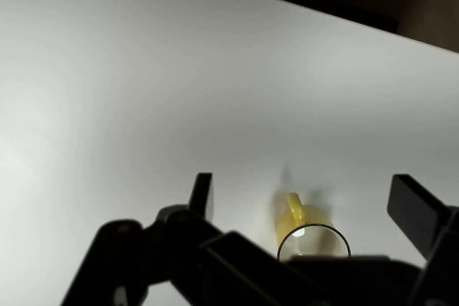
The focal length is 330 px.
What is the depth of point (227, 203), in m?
0.511
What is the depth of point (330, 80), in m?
0.470
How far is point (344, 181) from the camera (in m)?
0.498
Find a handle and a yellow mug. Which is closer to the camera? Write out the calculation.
Handle: pixel (294, 203), depth ≈ 43.8 cm
Yellow mug: pixel (308, 235), depth ≈ 51.3 cm
Compare the depths: 43.8 < 51.3
Closer: handle
